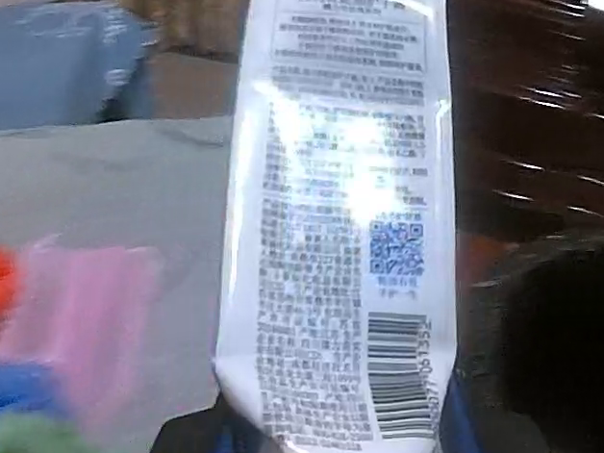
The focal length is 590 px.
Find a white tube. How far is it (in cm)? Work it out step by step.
Location: (336, 213)
Edges: (220, 282), (456, 302)
Span in pixels = sqrt((456 - 220)**2 + (302 - 282)**2) = 237 px
Actual span ~ 4.3 cm
Depth = focal length * actual span / span in pixels = 590 * 4.3 / 237 = 10.7 cm
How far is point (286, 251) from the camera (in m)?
0.103
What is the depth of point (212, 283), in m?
0.357
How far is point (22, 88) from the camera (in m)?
0.596
